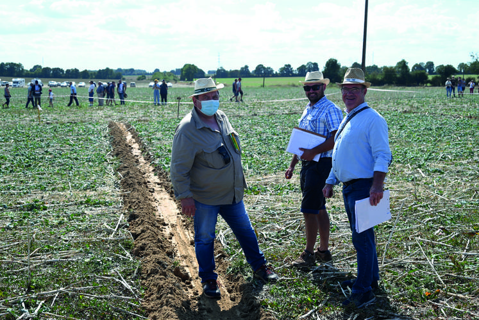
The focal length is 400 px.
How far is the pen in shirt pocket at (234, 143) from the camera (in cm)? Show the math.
Opposite edges: (231, 133), (239, 152)
Real size: about 24.3 cm
Size in pixels = sqrt((239 - 231)^2 + (152 - 133)^2) = 21 px
Distance = focal length * real size / size in pixels = 400 * 24.3 / 21 = 462.9 cm
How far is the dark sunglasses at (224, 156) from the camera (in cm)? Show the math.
Opposite edges: (220, 146), (229, 162)
Real size: about 21.2 cm
Size in pixels = sqrt((229 - 220)^2 + (162 - 146)^2) = 18 px
Distance = focal length * real size / size in pixels = 400 * 21.2 / 18 = 471.1 cm
